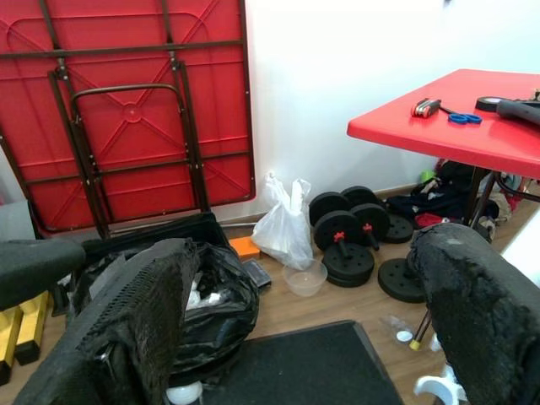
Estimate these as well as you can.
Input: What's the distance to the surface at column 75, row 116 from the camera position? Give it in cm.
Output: I'd say 109.6 cm.
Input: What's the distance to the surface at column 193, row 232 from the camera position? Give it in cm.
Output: I'd say 112.0 cm.
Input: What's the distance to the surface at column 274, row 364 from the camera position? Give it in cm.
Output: I'd say 100.7 cm.
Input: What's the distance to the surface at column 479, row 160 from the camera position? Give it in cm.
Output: I'd say 63.6 cm.
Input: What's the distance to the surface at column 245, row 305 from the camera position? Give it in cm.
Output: I'd say 93.5 cm.
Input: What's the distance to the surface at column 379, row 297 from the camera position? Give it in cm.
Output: I'd say 122.5 cm.
